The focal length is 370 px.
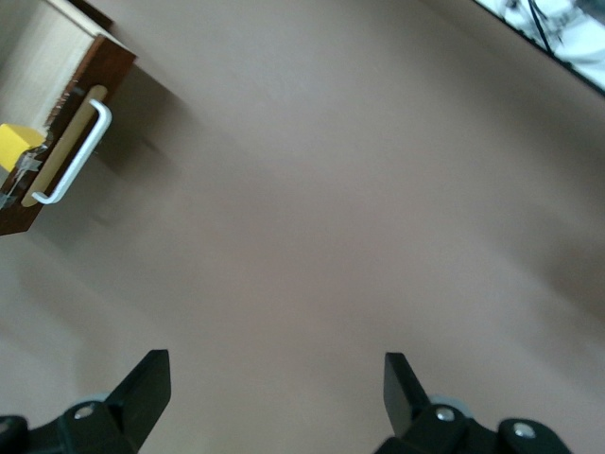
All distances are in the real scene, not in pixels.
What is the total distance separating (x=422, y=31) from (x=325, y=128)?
0.679 ft

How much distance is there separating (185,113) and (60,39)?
0.193 metres

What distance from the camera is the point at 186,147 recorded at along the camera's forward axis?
2.063ft

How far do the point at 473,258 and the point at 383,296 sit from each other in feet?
0.510

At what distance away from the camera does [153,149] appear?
63.7 cm

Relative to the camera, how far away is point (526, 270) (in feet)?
1.887

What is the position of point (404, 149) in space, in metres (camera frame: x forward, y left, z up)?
(0.582, -0.158, 0.125)

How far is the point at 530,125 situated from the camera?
554 millimetres

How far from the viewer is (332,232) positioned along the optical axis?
61.0 centimetres

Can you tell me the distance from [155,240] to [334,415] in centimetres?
44.3

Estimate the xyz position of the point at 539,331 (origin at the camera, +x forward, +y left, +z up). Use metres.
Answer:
(0.581, -0.376, -0.165)

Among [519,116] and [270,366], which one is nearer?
[519,116]

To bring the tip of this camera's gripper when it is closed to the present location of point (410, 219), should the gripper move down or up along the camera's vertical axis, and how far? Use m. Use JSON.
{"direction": "up", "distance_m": 0.074}

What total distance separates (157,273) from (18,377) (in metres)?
0.376

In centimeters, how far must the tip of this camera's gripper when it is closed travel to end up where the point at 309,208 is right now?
45.7

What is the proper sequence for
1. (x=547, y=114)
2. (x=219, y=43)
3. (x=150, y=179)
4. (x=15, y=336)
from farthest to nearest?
(x=15, y=336) → (x=150, y=179) → (x=219, y=43) → (x=547, y=114)

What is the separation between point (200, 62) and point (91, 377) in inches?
24.42

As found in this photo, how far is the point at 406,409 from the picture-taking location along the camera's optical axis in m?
0.117

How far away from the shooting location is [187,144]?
628 millimetres

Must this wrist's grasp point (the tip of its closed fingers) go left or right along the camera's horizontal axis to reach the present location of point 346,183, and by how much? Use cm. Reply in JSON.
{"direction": "right", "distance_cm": 7.9}

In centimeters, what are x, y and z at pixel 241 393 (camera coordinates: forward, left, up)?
(66.0, 11.5, -30.0)

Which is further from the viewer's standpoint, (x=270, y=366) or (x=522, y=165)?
(x=270, y=366)

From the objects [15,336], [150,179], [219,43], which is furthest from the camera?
[15,336]

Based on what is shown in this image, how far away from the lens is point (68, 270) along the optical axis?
2.238ft

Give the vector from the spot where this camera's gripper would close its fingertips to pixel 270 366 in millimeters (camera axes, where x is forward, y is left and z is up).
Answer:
(484, 50, -185)

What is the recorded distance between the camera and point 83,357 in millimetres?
696

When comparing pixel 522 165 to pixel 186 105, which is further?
pixel 186 105
